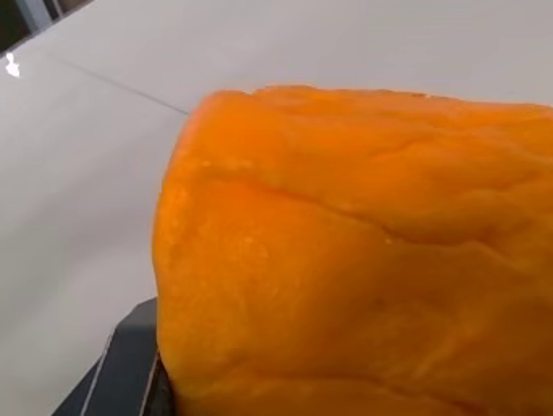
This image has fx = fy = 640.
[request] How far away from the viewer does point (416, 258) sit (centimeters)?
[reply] 6.4 centimeters.
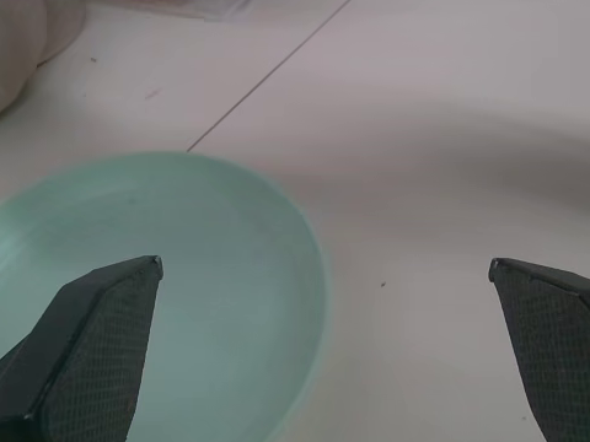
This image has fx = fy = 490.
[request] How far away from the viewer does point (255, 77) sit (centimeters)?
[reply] 35.3 centimeters.
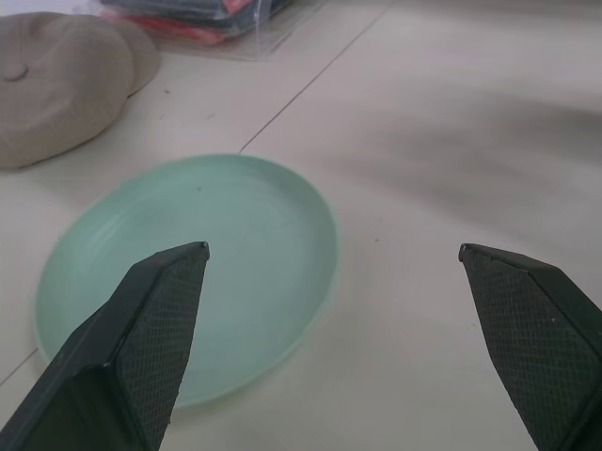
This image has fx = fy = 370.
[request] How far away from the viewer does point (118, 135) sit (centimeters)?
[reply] 36.0 centimeters.
